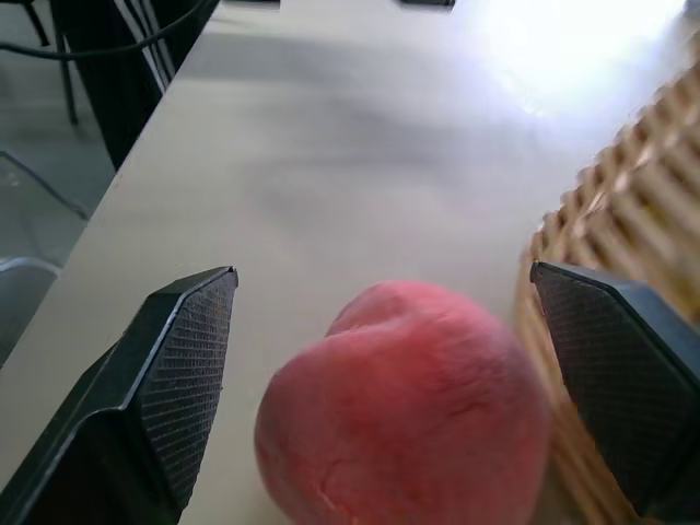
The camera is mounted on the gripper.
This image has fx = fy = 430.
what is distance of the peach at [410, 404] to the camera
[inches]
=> About 3.3 in from the camera.
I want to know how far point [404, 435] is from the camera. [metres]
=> Estimated at 0.081 m.
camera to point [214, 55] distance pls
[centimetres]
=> I'd say 30.2 cm.
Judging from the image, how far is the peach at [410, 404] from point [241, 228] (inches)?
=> About 5.2 in, straight-line.
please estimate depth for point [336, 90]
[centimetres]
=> About 28.4 cm.
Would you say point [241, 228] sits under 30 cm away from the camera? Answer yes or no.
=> Yes.
